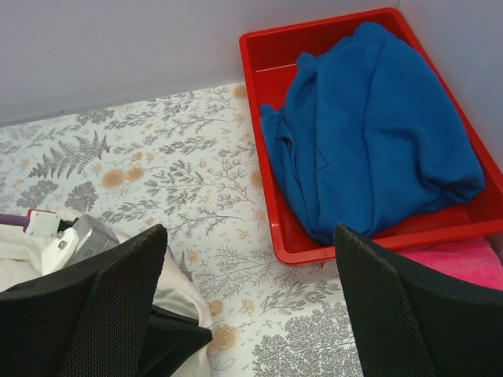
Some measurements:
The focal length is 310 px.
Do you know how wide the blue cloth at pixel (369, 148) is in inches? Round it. 10 in
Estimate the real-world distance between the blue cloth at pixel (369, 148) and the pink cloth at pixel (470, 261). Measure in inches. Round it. 7 in
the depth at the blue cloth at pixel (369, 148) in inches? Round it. 16 in
